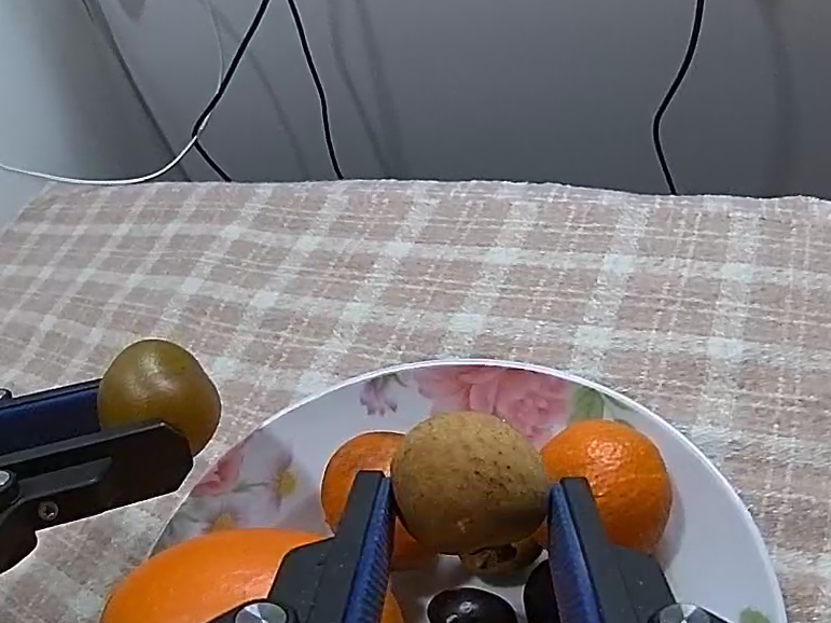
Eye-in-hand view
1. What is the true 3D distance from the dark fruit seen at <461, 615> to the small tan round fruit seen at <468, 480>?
6.3 cm.
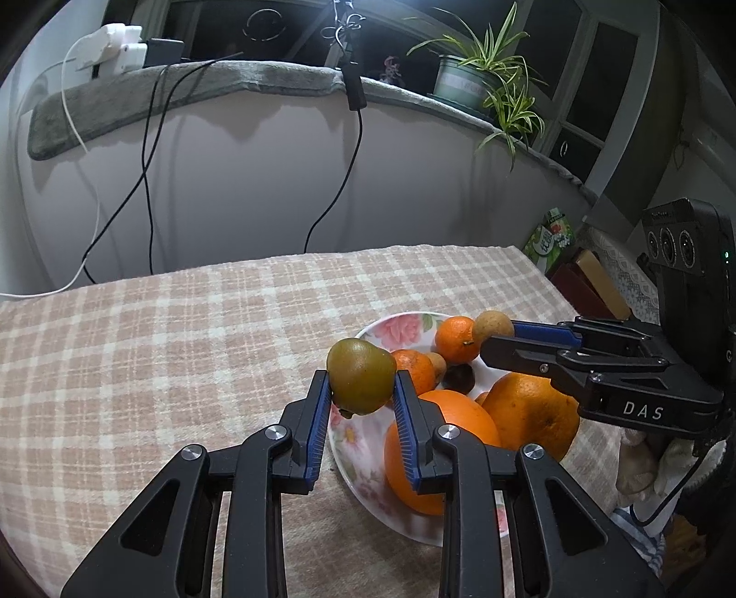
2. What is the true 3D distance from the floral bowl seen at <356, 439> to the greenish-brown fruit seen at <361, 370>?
6.6 cm.
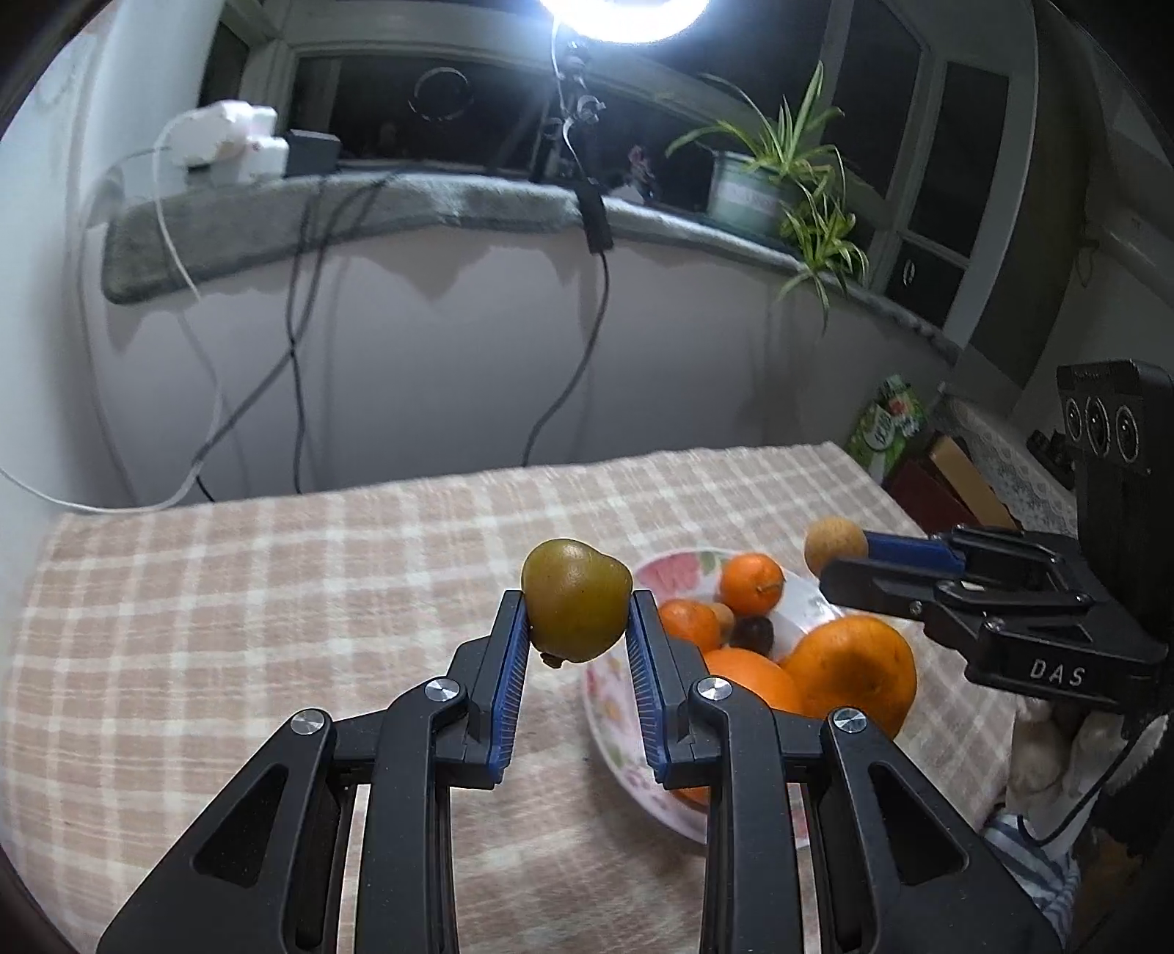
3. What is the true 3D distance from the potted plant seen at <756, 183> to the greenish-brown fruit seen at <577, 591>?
58.6 cm.
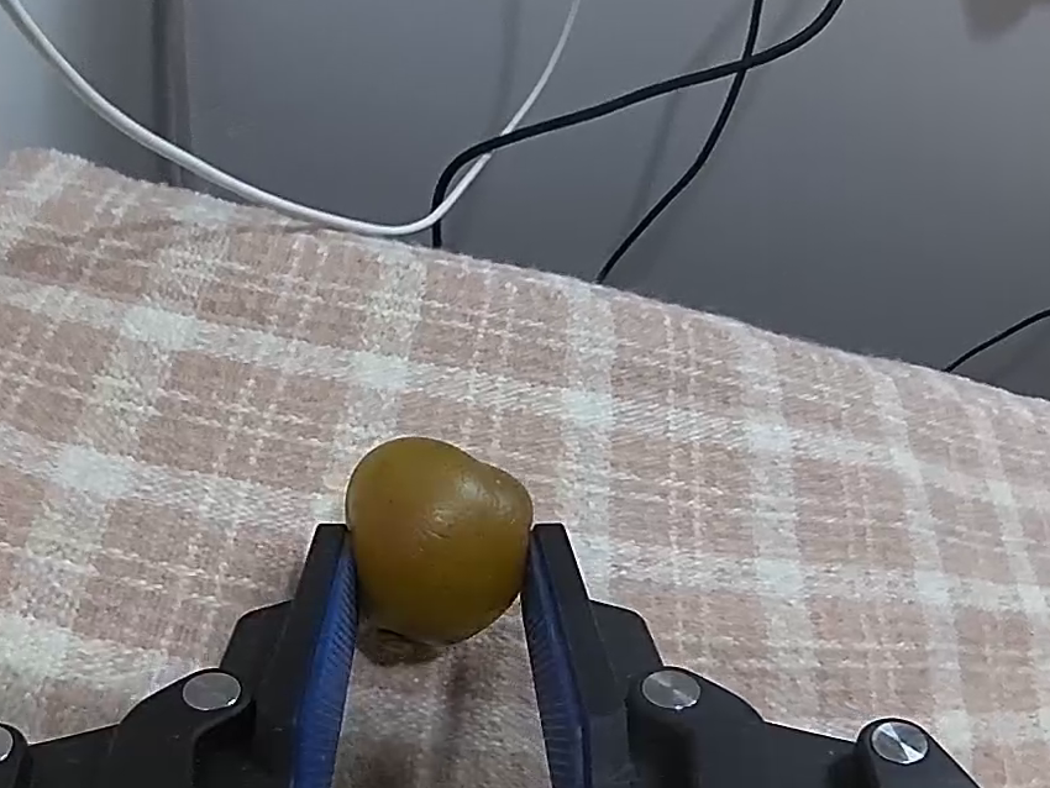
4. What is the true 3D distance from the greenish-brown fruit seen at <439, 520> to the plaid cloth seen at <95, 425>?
7.9 cm.
